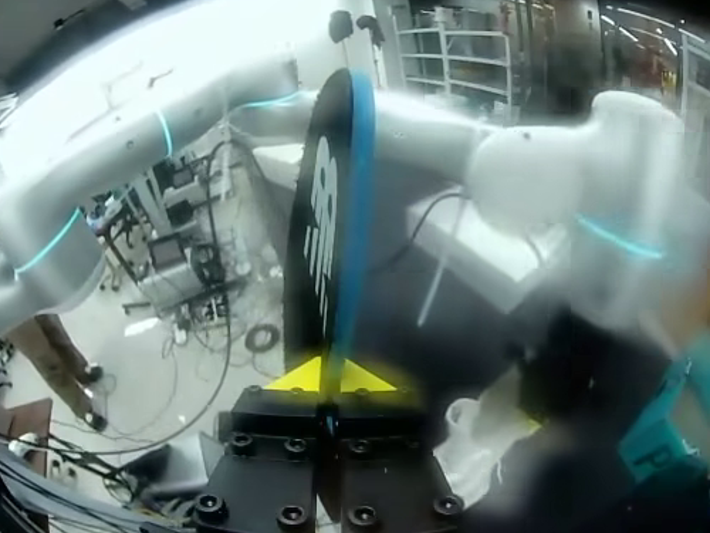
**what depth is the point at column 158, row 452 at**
around 28.6 in

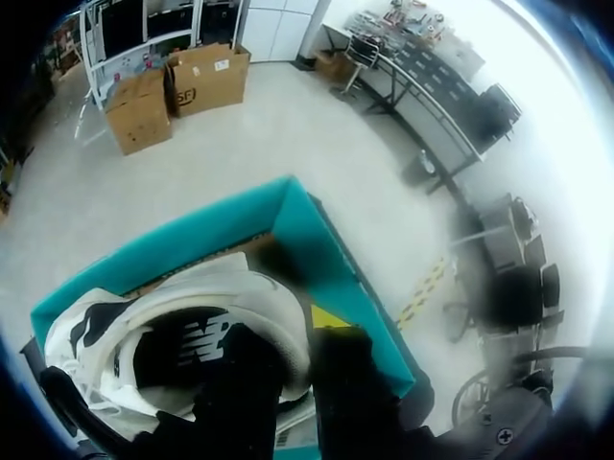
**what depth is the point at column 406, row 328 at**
around 46.9 in

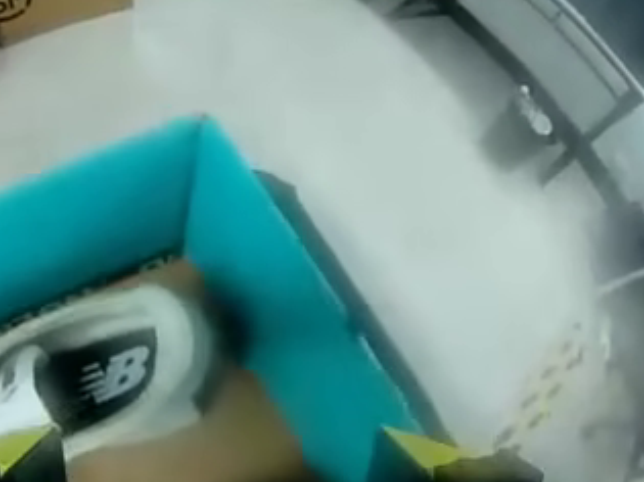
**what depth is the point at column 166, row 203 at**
around 9.4 in

